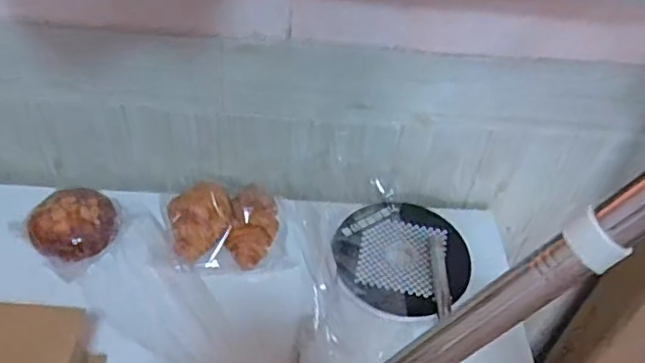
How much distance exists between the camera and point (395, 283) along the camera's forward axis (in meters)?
0.77

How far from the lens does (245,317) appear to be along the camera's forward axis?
702 millimetres

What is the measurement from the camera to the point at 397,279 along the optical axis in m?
0.77

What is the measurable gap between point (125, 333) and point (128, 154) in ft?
0.79

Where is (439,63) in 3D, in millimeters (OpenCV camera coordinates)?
(137, -139, 724)

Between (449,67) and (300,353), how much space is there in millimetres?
370

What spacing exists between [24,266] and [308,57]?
42.3 cm

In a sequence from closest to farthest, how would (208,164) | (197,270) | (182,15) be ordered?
(182,15) → (197,270) → (208,164)

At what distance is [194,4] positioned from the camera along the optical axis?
2.207ft

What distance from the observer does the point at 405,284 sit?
0.77 meters

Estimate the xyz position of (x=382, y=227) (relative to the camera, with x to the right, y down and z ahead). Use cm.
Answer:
(8.0, 6.1, 82.5)

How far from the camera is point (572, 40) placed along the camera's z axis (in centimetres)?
69.0

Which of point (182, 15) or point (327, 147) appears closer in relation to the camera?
point (182, 15)

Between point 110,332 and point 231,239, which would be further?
point 231,239

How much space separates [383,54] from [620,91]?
272mm

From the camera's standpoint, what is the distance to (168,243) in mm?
765

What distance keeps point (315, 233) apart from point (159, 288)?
0.20 metres

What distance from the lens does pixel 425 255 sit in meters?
0.80

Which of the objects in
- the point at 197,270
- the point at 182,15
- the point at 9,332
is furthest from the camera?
the point at 197,270

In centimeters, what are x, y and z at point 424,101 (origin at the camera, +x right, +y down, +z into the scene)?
(12.7, -9.9, 76.6)

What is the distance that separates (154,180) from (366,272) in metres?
0.32

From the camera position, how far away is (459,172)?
86.0 cm

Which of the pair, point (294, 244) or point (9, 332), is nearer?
point (9, 332)
